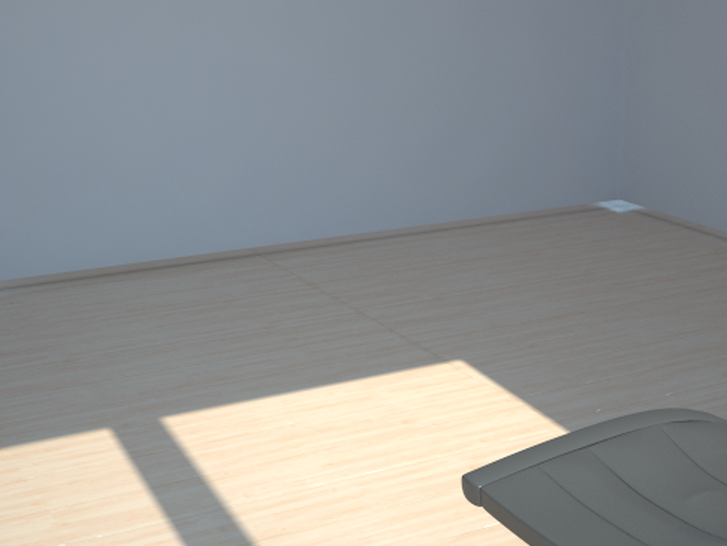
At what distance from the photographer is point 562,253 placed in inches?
269

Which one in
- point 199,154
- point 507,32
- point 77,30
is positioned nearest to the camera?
point 77,30

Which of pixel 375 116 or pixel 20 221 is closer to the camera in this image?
pixel 20 221

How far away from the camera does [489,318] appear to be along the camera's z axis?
5.78m

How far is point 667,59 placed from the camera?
7297mm

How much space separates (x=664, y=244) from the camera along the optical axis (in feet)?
22.9

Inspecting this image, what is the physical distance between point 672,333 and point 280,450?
1.93 metres

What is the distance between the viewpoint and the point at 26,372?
5.23 m

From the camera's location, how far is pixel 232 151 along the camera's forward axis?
6.69 metres

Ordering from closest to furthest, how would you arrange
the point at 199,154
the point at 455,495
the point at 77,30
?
the point at 455,495
the point at 77,30
the point at 199,154

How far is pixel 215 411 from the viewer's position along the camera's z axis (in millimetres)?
4793

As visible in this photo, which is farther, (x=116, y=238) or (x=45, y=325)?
(x=116, y=238)

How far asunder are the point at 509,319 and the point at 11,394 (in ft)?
6.75

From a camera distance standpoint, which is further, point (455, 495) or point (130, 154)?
point (130, 154)

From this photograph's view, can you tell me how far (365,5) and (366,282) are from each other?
149cm

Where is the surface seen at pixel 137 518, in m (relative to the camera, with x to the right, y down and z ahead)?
(-0.65, 0.71, 3.99)

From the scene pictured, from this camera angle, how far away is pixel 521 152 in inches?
294

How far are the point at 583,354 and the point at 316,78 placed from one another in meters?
2.28

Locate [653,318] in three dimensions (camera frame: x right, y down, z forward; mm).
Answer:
(1262, 198, 5743)

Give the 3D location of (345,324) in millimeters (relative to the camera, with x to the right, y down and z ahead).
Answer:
(-74, 216, 5737)

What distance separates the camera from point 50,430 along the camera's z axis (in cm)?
465

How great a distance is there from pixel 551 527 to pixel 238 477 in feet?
6.70

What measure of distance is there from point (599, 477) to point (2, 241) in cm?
436
